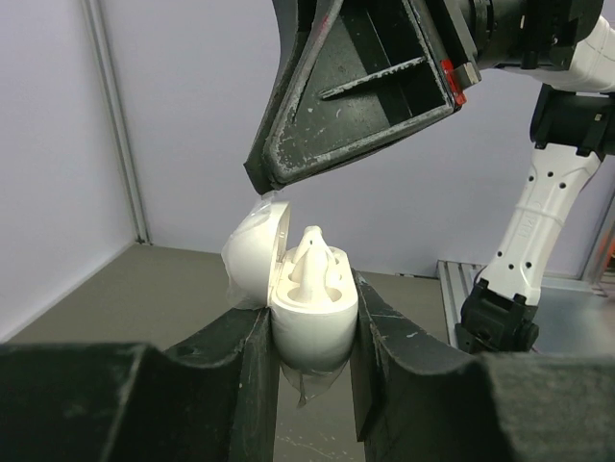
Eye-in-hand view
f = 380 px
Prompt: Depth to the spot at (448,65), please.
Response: 156 millimeters

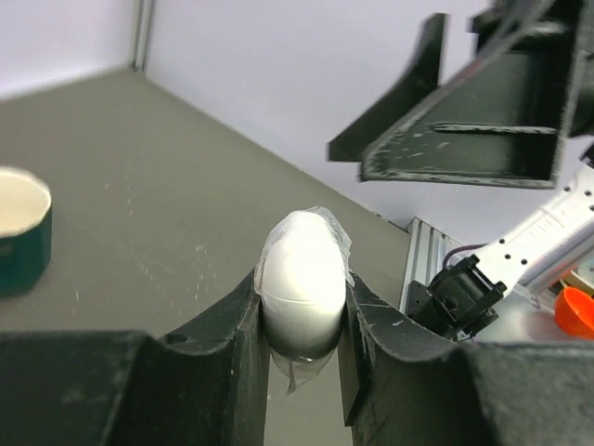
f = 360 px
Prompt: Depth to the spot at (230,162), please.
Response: 687 millimeters

